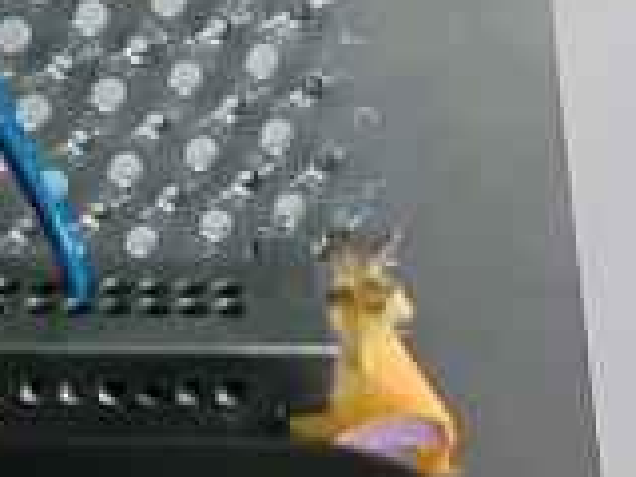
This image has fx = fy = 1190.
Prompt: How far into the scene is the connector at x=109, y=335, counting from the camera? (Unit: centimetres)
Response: About 11.6 cm.

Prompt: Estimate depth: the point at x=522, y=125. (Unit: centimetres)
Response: About 32.4 cm.

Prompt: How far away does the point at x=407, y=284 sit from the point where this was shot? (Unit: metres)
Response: About 0.332 m.

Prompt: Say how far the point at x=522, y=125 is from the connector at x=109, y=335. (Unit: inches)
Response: About 8.8 in.

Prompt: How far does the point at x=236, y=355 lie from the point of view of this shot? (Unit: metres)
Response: About 0.117 m.

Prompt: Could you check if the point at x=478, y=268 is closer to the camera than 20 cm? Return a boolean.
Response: False

